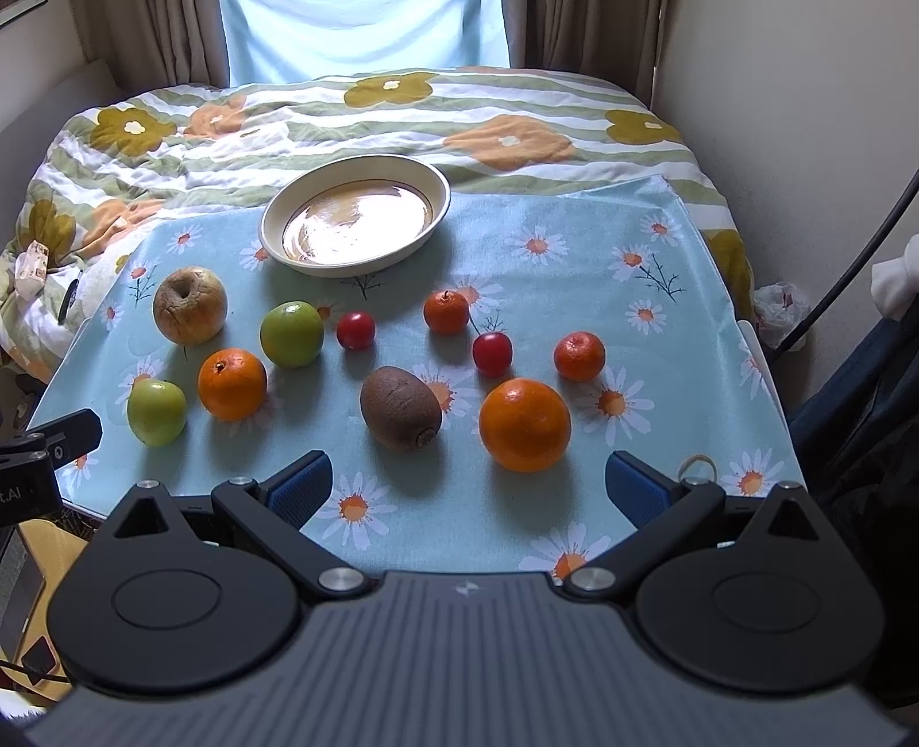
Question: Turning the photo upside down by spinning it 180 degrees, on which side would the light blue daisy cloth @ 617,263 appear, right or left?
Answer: left

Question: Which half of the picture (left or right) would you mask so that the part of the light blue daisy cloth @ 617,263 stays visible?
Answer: left

